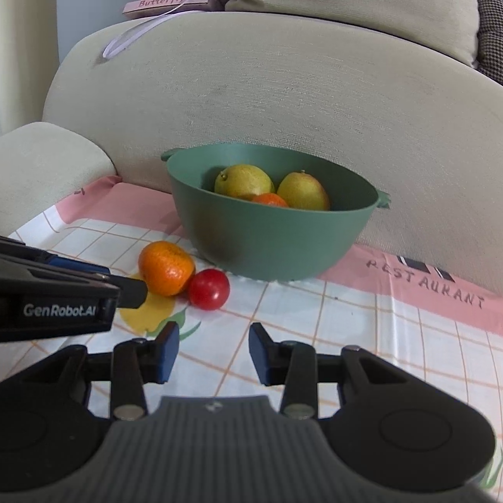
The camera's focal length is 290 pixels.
what is distance of the tomato at (x=209, y=288) to the camera
(in mm) -> The depth is 183 millimeters.
Not the length, the width: how wide is the tomato at (x=209, y=288)? (in mm) -> Roughly 27 millimeters.
Guess how far the tangerine at (x=166, y=266) is from the lens. (in mm) -> 187 millimeters or so.
